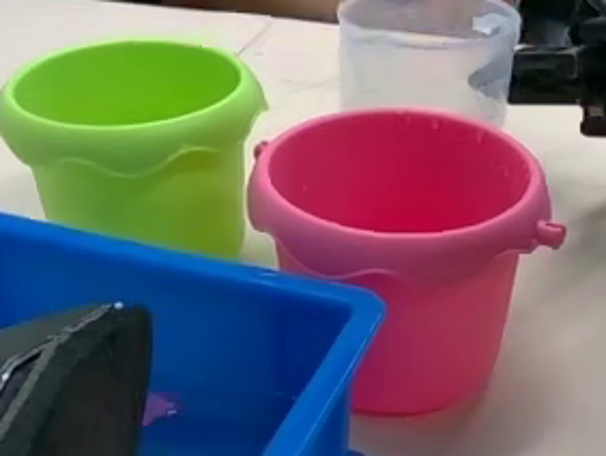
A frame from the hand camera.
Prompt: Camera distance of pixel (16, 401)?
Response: 7.0 cm.

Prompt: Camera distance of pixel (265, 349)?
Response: 31.1 cm.

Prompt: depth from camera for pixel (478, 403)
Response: 35.1 cm.

